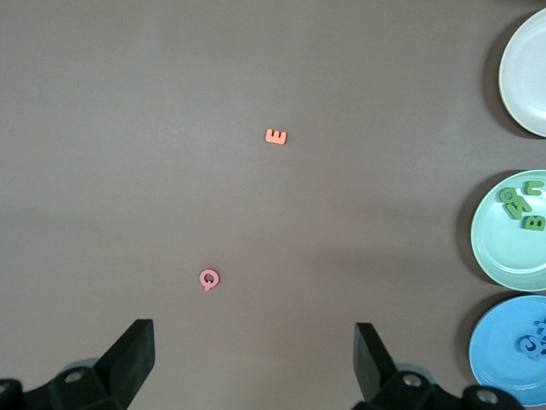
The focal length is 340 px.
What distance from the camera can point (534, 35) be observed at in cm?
51.9

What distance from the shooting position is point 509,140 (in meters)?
0.546

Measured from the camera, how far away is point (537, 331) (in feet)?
1.861

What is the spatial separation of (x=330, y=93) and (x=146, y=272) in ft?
1.449

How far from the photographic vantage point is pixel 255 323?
0.606 m

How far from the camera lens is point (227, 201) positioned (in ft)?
1.918

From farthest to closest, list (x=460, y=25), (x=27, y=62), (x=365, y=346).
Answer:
1. (x=27, y=62)
2. (x=460, y=25)
3. (x=365, y=346)

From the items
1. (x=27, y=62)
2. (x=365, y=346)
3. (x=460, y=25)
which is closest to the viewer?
(x=365, y=346)

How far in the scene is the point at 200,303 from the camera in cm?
60.8

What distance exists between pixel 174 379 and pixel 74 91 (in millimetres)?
540

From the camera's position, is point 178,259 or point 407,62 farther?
point 178,259

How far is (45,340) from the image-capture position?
632 millimetres

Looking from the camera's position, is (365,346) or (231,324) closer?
(365,346)

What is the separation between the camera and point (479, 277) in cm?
57.3

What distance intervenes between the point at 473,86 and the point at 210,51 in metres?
0.427

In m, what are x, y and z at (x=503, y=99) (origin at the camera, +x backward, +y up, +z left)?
(-0.521, 0.162, -0.356)

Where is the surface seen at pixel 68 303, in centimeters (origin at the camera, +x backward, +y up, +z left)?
(-62.2, -18.0, 37.6)

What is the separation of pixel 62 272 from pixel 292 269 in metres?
0.416

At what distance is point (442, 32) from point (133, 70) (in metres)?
0.504

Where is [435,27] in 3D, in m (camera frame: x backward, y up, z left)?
(-0.534, 0.279, -0.256)

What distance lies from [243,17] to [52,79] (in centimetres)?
34.0

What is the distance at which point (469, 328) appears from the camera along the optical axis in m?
0.584

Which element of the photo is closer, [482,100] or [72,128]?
[482,100]
